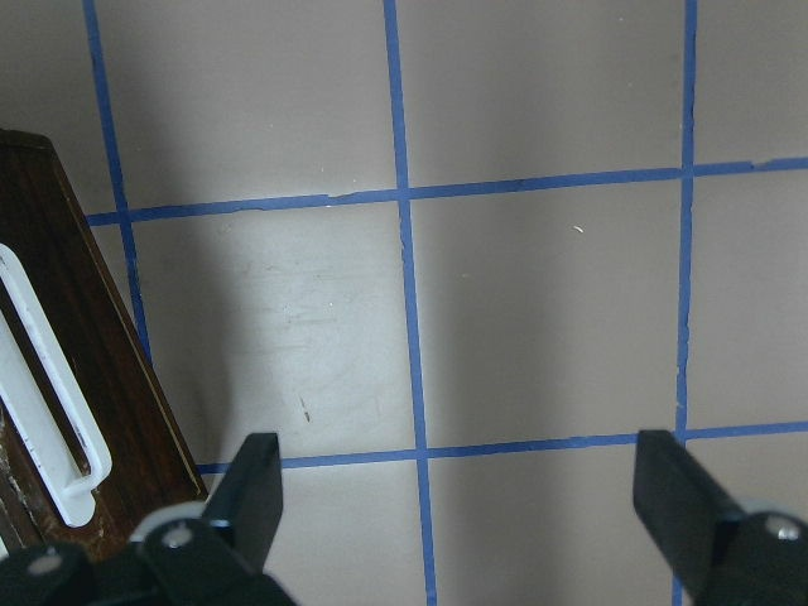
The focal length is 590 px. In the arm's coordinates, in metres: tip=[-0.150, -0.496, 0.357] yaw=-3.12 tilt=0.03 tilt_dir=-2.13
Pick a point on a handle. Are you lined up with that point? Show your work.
Handle: at (68, 486)
Where the gripper would land: (429, 272)
Gap right in the picture ≈ -0.229 m
Gap up in the picture ≈ -0.109 m
Picture right, in the arm's axes = (cos(yaw), sin(yaw)) = (cos(-3.12), sin(-3.12)) = (-1.000, -0.022)
Picture up, in the arm's axes = (-sin(yaw), cos(yaw)) = (0.022, -1.000)
Move = gap right × picture right + gap up × picture up = -0.229 × (-1.000, -0.022) + (-0.109) × (0.022, -1.000) = (0.227, 0.114) m
New position = tip + move = (-0.150, -0.496) + (0.227, 0.114) = (0.077, -0.382) m
Distance to move = √(0.227² + 0.114²) = 0.254 m
Lined up (within 0.02 m)? 0.254 ≥ 0.02, so no
